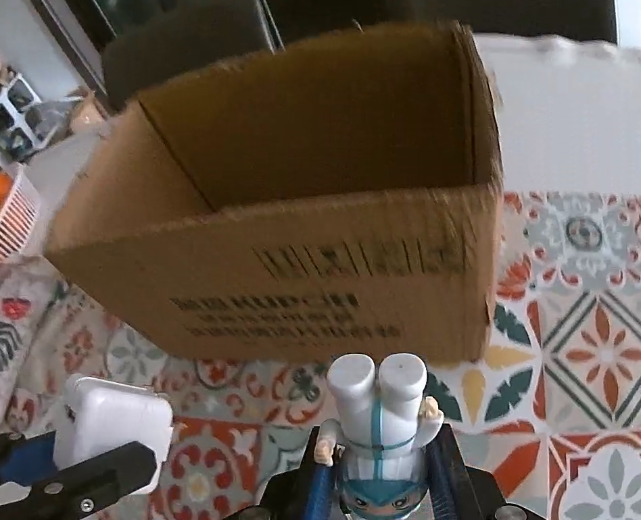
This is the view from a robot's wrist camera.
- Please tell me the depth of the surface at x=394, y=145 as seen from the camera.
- 0.284m
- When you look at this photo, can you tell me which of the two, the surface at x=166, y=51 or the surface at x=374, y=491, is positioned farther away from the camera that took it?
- the surface at x=166, y=51
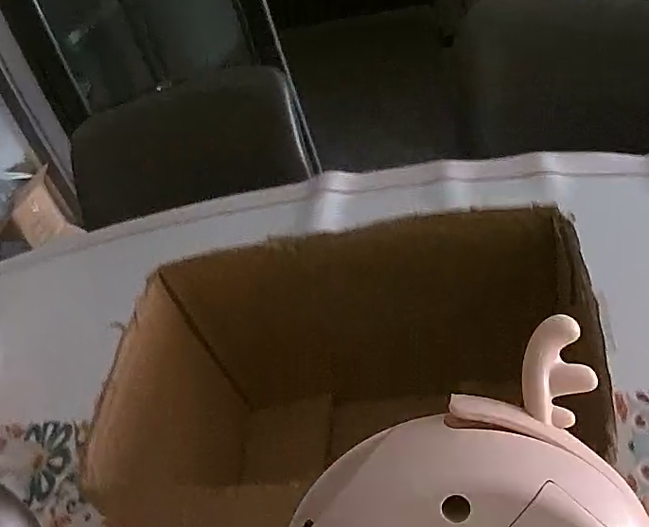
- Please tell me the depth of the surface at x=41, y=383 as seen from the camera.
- 0.576m
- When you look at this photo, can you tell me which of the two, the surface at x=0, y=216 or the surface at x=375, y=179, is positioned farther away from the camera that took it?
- the surface at x=0, y=216
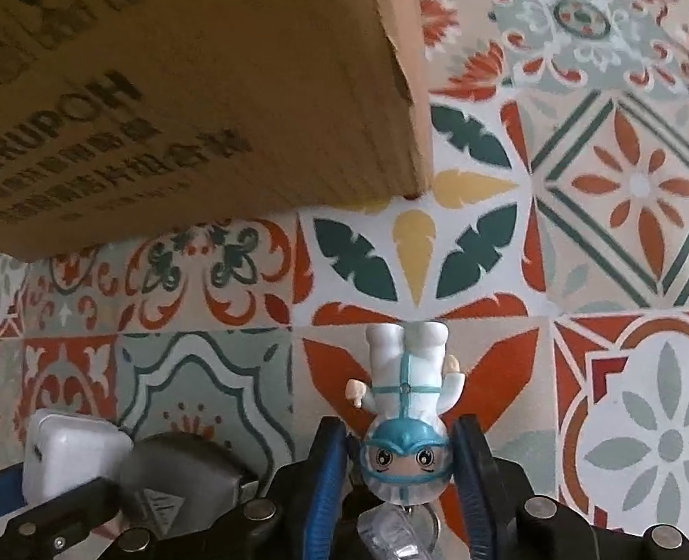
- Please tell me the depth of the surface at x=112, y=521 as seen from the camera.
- 0.161m
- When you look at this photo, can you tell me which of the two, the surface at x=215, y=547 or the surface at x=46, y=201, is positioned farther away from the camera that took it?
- the surface at x=46, y=201
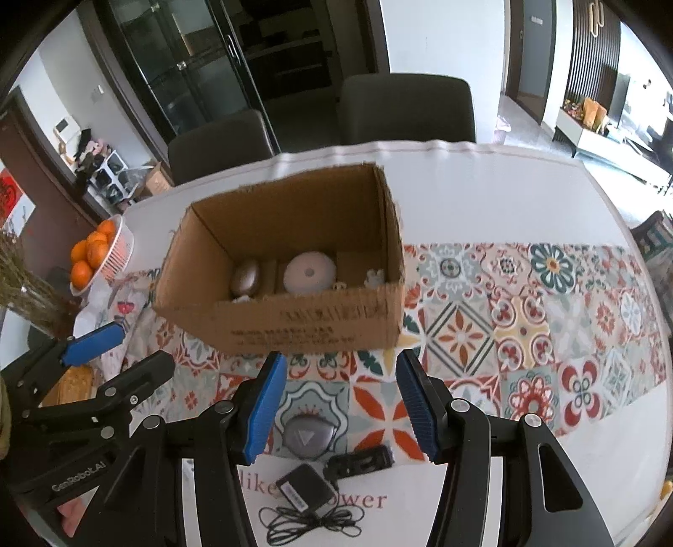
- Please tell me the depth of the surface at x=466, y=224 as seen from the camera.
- 0.372m
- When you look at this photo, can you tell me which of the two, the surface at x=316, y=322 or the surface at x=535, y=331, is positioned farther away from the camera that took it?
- the surface at x=535, y=331
